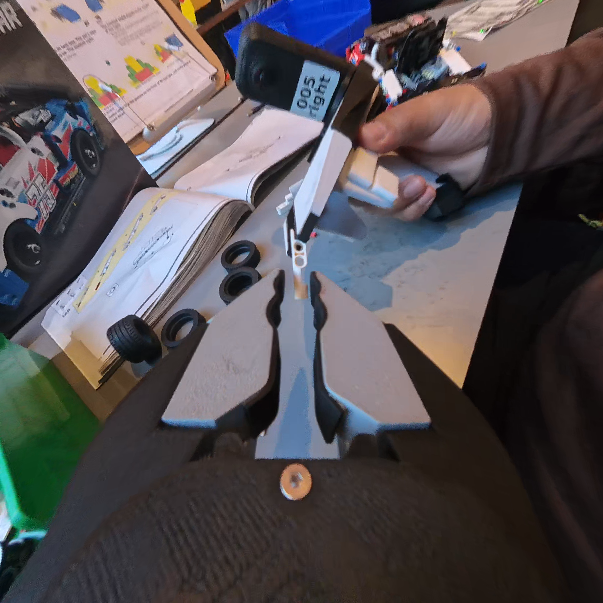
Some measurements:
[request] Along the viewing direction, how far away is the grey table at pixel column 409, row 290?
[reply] 21.7 cm.
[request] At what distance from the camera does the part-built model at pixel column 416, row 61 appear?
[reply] 35.1 cm.
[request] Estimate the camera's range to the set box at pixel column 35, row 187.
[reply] 33.3 cm.
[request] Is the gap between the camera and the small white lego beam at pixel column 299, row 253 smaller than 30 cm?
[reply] Yes.
